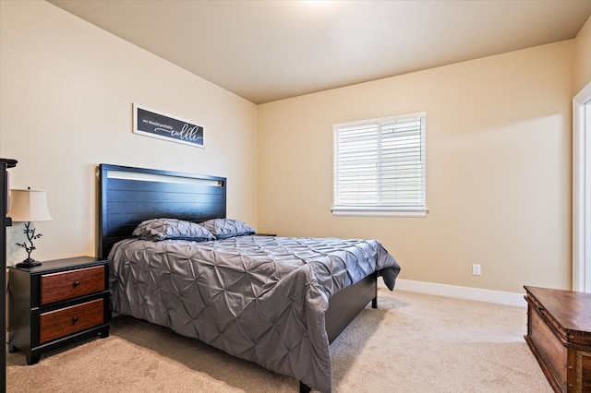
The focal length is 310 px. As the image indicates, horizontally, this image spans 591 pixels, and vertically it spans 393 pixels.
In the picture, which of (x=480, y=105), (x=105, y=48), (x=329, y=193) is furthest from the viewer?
(x=329, y=193)

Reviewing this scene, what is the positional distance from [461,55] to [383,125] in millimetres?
1109

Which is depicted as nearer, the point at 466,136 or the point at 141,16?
the point at 141,16

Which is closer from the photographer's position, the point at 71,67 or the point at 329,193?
the point at 71,67

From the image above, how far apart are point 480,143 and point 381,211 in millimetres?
1343

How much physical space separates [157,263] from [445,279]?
10.2ft

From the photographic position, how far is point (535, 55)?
127 inches

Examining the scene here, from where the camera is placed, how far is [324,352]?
5.38 ft

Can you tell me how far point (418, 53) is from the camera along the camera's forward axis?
11.1 ft

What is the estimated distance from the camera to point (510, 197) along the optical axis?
3.33 metres

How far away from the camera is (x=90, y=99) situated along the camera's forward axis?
9.28ft

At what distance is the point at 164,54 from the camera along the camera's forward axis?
338 centimetres

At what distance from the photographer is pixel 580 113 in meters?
2.93

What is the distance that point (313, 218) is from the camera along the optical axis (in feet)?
14.8

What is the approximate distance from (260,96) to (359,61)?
66.7 inches

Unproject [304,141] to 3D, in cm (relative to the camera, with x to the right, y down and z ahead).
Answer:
(13, -81, 460)

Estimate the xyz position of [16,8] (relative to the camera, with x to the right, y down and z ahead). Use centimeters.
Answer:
(-210, -141, 235)

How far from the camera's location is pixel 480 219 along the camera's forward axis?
136 inches

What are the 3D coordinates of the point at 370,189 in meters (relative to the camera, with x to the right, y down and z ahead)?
(0.99, -0.09, 4.11)

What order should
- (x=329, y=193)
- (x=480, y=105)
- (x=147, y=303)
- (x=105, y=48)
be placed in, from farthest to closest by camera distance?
(x=329, y=193)
(x=480, y=105)
(x=105, y=48)
(x=147, y=303)

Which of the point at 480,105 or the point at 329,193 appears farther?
the point at 329,193

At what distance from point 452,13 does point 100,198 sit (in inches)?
137

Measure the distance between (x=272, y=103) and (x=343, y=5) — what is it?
2473 mm
